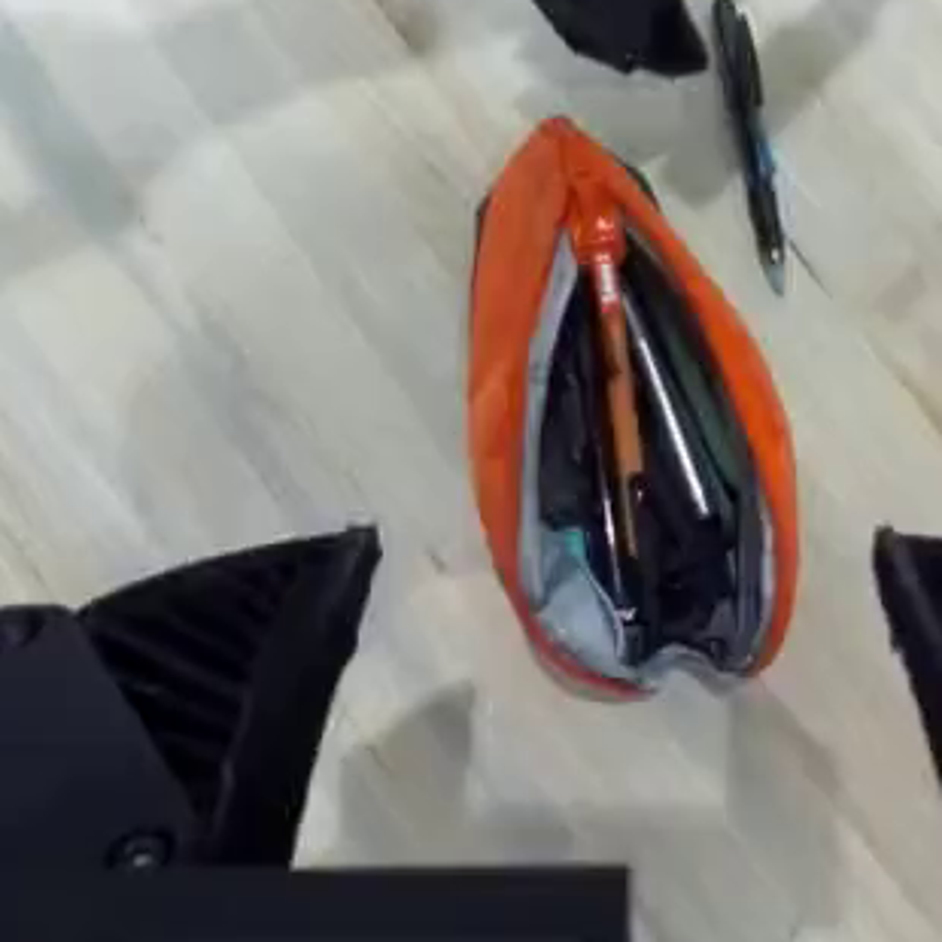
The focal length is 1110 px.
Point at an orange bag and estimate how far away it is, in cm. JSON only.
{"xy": [530, 293], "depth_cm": 39.8}
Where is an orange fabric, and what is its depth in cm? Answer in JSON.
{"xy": [530, 211], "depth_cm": 41.4}
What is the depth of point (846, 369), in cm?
49.5
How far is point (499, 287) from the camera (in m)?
0.422
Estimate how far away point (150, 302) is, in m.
0.462
